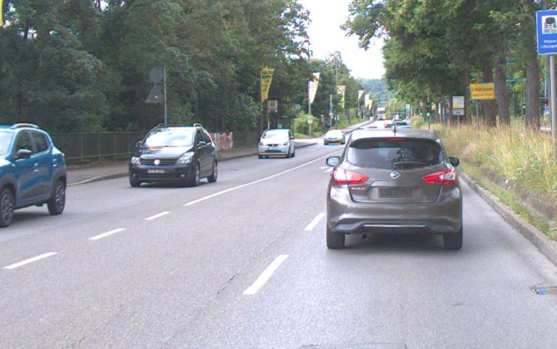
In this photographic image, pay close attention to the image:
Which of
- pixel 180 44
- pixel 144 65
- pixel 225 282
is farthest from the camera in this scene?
pixel 180 44

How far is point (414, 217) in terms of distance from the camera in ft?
40.4

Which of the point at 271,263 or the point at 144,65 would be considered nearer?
the point at 271,263

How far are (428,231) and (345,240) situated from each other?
1052 mm

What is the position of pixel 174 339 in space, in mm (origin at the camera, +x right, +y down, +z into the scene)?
(-772, 1174, 7860)

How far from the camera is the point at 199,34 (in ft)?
163

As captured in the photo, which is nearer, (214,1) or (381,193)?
(381,193)

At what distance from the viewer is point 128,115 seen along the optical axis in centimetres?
4611

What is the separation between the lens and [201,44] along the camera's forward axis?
5071cm

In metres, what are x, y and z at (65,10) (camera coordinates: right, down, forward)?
(-7.61, -5.62, 37.53)

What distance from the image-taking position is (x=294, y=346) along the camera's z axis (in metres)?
7.46

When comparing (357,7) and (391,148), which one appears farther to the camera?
(357,7)

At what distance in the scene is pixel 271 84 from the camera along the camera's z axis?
78.0m

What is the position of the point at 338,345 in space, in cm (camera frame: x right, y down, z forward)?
(44, 118, 747)

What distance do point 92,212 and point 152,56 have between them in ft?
77.9

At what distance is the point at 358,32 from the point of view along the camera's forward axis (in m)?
50.9

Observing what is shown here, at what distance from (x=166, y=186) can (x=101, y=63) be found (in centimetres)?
888

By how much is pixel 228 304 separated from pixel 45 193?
29.7ft

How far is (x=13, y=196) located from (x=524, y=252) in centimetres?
798

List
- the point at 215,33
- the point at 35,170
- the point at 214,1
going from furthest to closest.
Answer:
the point at 214,1 → the point at 215,33 → the point at 35,170

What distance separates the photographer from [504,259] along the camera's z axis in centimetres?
1225

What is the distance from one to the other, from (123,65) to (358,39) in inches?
629

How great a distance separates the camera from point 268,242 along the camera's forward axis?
14123 millimetres
